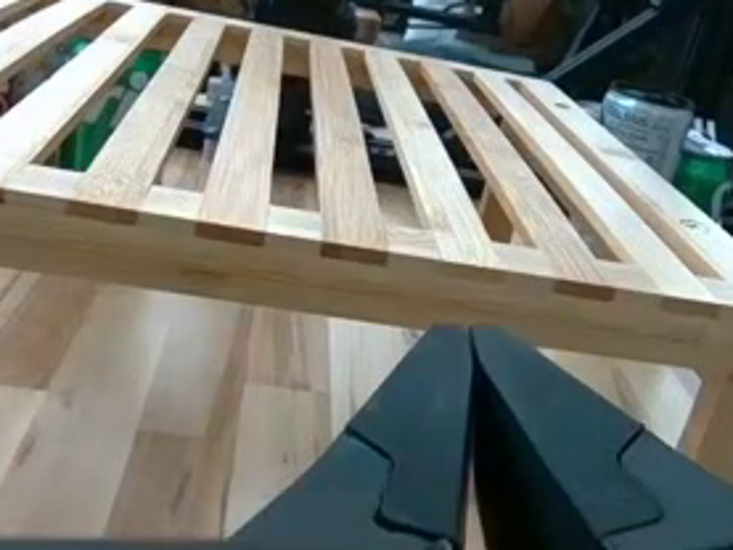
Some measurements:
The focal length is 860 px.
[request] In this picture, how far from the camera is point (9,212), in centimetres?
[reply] approx. 18.5 centimetres
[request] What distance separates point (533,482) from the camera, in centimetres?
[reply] approx. 7.5 centimetres
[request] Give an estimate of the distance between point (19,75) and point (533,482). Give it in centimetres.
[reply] approx. 26.6 centimetres
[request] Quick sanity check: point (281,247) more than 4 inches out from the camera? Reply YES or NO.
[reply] YES
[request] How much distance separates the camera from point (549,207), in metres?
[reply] approx. 0.257 metres
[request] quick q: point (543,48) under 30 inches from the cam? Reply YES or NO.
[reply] NO
